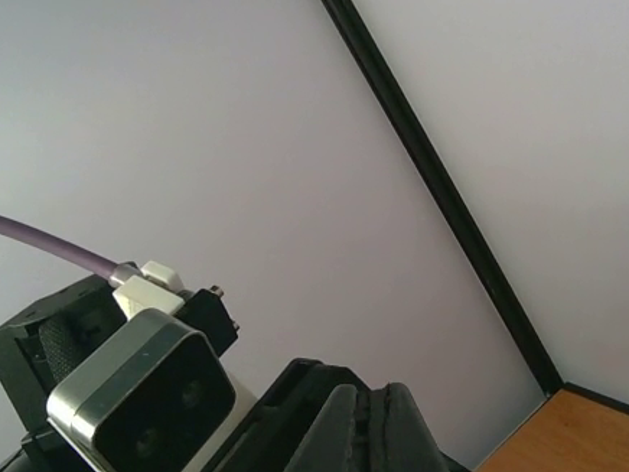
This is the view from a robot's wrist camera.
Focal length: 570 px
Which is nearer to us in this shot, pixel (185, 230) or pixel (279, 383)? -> pixel (279, 383)
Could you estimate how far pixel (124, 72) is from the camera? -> 28 inches
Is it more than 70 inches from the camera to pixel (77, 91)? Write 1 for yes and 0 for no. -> 0
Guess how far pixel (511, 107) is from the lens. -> 25 inches
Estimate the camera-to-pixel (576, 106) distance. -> 21 inches
